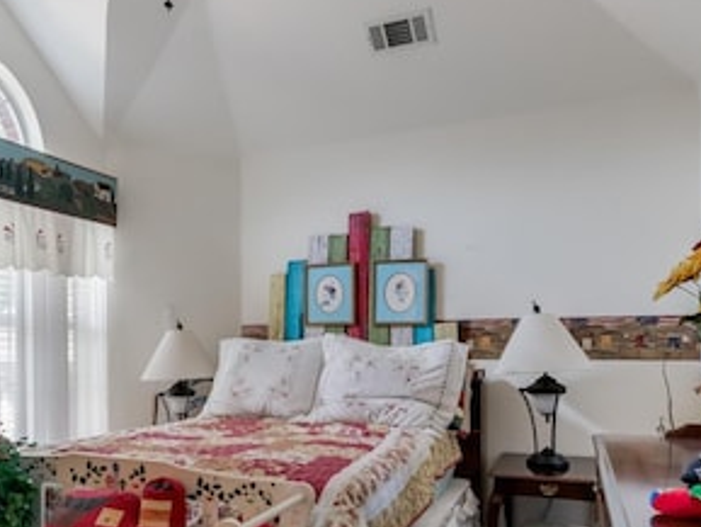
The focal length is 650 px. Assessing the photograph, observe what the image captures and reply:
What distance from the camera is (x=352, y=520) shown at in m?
1.82

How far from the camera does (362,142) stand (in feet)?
14.5

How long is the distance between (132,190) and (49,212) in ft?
2.33

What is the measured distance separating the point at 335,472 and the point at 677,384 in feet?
7.76

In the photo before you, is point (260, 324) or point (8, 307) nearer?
point (8, 307)

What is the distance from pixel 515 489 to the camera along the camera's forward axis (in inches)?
125

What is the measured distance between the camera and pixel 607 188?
389 centimetres

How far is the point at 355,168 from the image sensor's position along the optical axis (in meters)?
4.42

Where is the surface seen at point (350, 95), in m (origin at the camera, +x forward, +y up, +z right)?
(4.14, 1.00, -0.04)

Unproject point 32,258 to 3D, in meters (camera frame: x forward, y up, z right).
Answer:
(3.34, 0.02, -1.72)

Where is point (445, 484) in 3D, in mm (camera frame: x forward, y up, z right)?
(3295, -1130, 458)

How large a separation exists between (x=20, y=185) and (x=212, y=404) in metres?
1.58

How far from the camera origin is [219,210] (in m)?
4.55

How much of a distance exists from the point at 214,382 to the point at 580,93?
2659 millimetres

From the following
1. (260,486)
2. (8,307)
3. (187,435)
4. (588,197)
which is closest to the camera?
(260,486)

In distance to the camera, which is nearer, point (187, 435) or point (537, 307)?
point (187, 435)

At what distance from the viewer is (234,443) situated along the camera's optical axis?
8.36 ft

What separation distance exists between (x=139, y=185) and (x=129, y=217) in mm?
231

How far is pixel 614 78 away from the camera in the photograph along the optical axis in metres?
3.84

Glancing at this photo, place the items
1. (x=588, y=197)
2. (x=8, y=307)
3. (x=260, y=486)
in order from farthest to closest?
(x=588, y=197)
(x=8, y=307)
(x=260, y=486)

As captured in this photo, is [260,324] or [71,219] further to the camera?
[260,324]

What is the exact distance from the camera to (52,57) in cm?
366

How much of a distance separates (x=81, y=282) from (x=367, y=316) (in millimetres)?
1797
